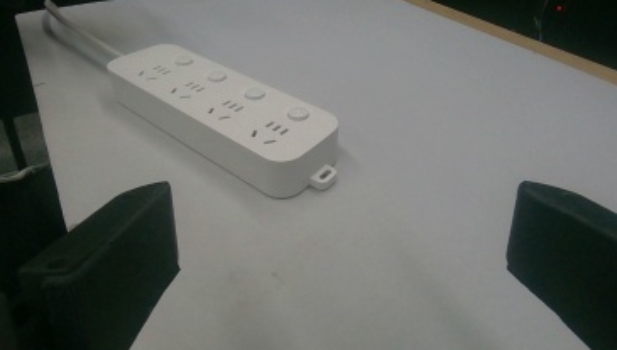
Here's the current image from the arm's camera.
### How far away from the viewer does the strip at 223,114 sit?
Roughly 253 mm

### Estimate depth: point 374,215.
Roughly 232 mm

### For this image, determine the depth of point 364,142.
Roughly 289 mm

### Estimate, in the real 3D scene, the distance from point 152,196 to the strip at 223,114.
Roughly 178 mm

